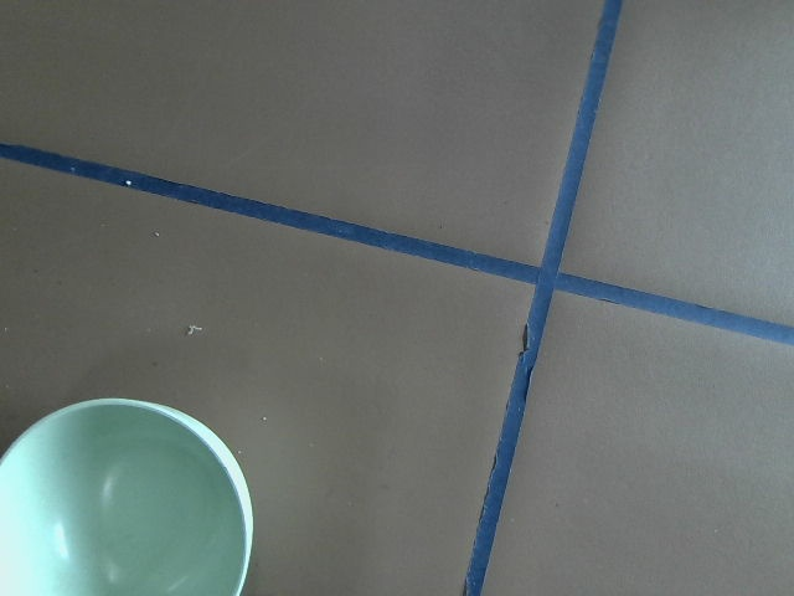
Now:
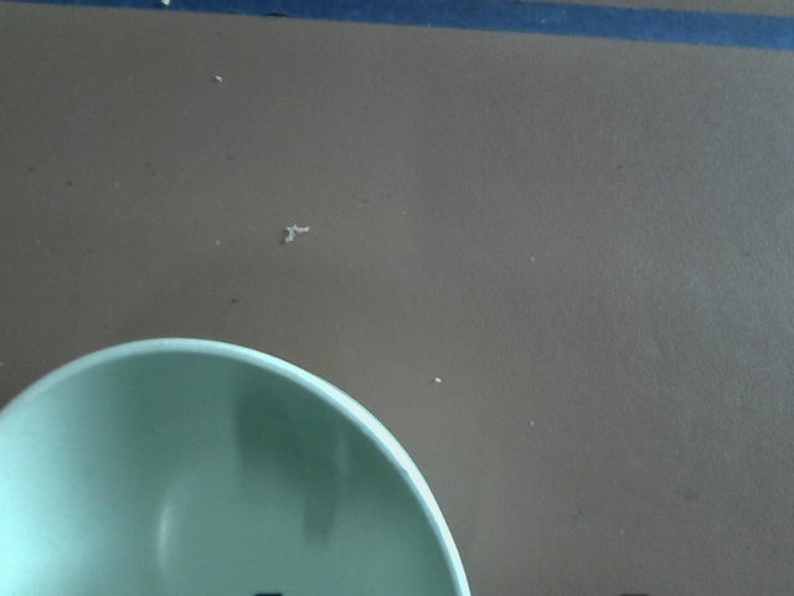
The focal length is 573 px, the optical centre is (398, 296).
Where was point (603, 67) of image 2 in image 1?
[367, 261]
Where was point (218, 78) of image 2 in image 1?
[157, 234]
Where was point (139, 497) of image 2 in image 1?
[92, 470]
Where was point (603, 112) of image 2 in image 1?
[365, 285]
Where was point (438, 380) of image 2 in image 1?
[264, 418]
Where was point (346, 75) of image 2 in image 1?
[231, 244]
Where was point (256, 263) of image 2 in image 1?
[169, 343]
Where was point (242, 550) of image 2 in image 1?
[147, 502]
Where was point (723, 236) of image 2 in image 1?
[415, 357]
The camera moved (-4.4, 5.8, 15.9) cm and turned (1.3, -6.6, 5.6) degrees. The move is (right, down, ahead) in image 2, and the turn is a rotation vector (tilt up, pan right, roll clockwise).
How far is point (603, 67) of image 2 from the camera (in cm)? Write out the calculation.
In image 1: (367, 261)
Lens distortion: small
With the camera's turn undone = (367, 261) rotated by (-1.3, 6.6, -5.6) degrees = (430, 274)
Disparity in y = 274 - 67 = 207 px
Pixels from centre = 274 - 296 = -22 px
Depth = (focal length · move down - pixels from centre · move ahead) / disparity = (573 · 5.8 - (-22) · 15.9) / 207 = (3323.4 - (-349.8)) / 207 = 3673.2 / 207 = 17.7 cm
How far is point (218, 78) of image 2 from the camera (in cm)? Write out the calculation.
In image 1: (157, 234)
Lens distortion: small
With the camera's turn undone = (157, 234) rotated by (-1.3, 6.6, -5.6) degrees = (228, 269)
Disparity in y = 269 - 78 = 191 px
Pixels from centre = 269 - 296 = -27 px
Depth = (focal length · move down - pixels from centre · move ahead) / disparity = (573 · 5.8 - (-27) · 15.9) / 191 = (3323.4 - (-429.3)) / 191 = 3752.7 / 191 = 19.6 cm
